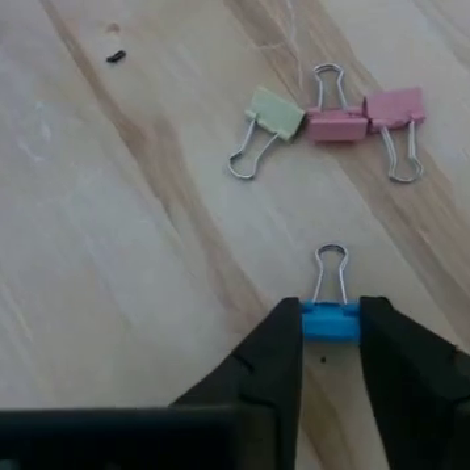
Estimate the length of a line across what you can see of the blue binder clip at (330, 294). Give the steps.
Real size ≈ 2.2 cm
Edge pixels: (330, 244), (330, 341)
Apparent size = 341 - 244 = 97 px
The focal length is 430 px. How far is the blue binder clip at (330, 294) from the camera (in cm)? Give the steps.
Depth = focal length × real size / apparent size = 430 × 2.2 / 97 = 9.8 cm
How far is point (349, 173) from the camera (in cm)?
10.2
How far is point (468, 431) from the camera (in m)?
0.052
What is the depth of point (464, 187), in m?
0.098
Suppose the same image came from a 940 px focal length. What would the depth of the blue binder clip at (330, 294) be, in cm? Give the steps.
Depth = focal length × real size / apparent size = 940 × 2.2 / 97 = 21.3 cm
